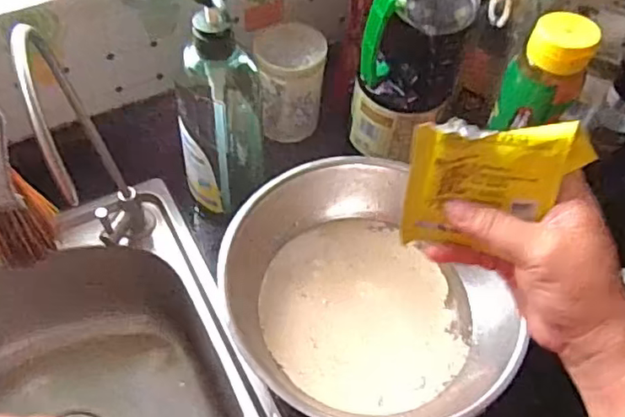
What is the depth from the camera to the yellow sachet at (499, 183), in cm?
33.5
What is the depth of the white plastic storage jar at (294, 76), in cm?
71.7
